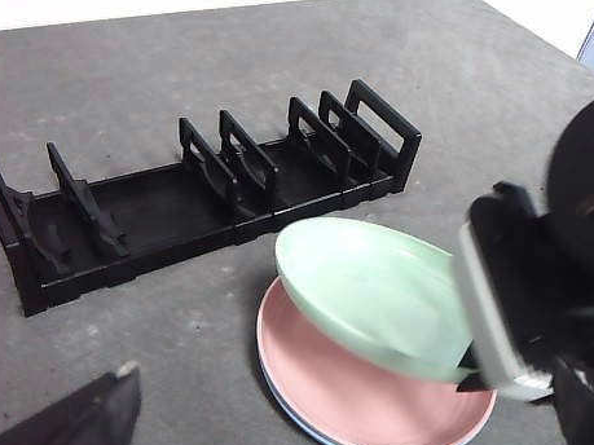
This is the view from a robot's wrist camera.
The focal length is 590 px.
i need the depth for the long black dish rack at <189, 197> Around 60.0 cm.
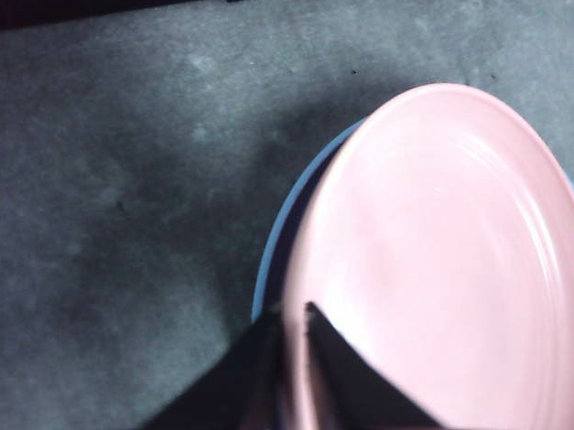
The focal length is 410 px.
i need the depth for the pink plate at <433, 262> Around 20.5 cm.
